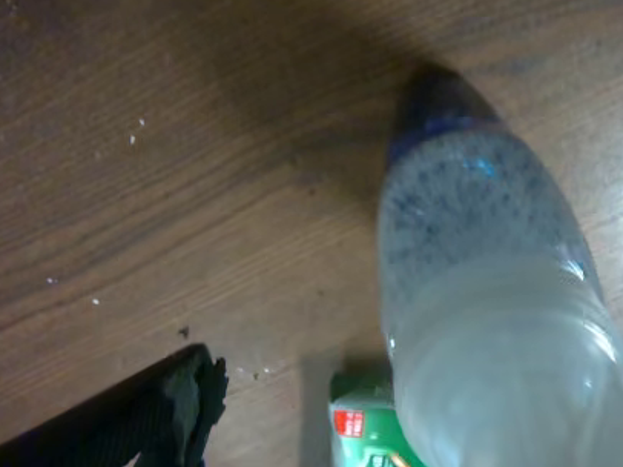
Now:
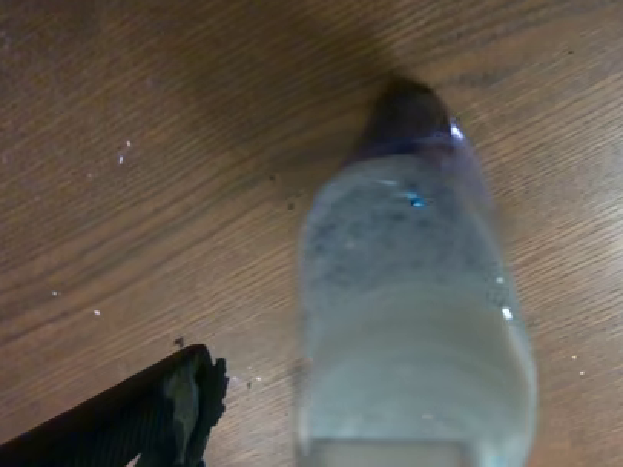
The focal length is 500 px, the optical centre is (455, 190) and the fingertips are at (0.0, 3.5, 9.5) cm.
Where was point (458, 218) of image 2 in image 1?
[540, 192]
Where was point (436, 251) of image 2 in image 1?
[520, 224]
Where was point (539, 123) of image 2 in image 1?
[565, 113]
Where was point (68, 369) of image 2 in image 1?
[60, 361]
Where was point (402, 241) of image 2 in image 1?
[487, 215]
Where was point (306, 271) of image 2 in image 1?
[386, 244]
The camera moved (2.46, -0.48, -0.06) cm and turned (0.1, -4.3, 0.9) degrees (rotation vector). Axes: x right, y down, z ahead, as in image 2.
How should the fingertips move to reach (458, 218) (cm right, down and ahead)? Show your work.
Match in image 1: (540, 192)
Lens distortion: small
Without the rotation = (540, 192) rotated by (-0.1, 4.3, -0.9) degrees = (579, 191)
Shift in x = 579 − 458 = 121 px
Pixels from centre = 579 − 455 = 124 px
Depth = (focal length × move right − pixels from centre × move ahead) ÷ shift = (500 × 2.46 − 124 × (-0.06)) ÷ 121 = (1230 − (-7.44)) ÷ 121 = 1237.44 ÷ 121 = 10.2 cm
Right of the camera = (x − centre x) × depth ÷ focal length = (458 − 455) × 10.2 ÷ 500 = 0.1 cm
Down from the camera = (y − centre y) × depth ÷ focal length = (218 − 190) × 10.2 ÷ 500 = 0.6 cm
From the fingertips = (right, down, depth) − fingertips = (0.1, 0.6, 10.2) − (0.0, 3.5, 9.5) = (0.1, -2.9, 0.7) cm
Between the fingers? no
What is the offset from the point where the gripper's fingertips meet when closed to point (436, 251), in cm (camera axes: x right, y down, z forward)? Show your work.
Match in image 1: (520, 224)
Lens distortion: small
Without the rotation = (520, 224) rotated by (-0.1, 4.3, -0.9) degrees = (559, 224)
Shift in x = 559 − 436 = 123 px
Pixels from centre = 559 − 455 = 104 px
Depth = (focal length × move right − pixels from centre × move ahead) ÷ shift = (500 × 2.46 − 104 × (-0.06)) ÷ 123 = (1230 − (-6.24)) ÷ 123 = 1236.24 ÷ 123 = 10.1 cm
Right of the camera = (x − centre x) × depth ÷ focal length = (436 − 455) × 10.1 ÷ 500 = -0.4 cm
Down from the camera = (y − centre y) × depth ÷ focal length = (251 − 190) × 10.1 ÷ 500 = 1.2 cm
From the fingertips = (right, down, depth) − fingertips = (-0.4, 1.2, 10.1) − (0.0, 3.5, 9.5) = (-0.4, -2.3, 0.6) cm
Between the fingers? no
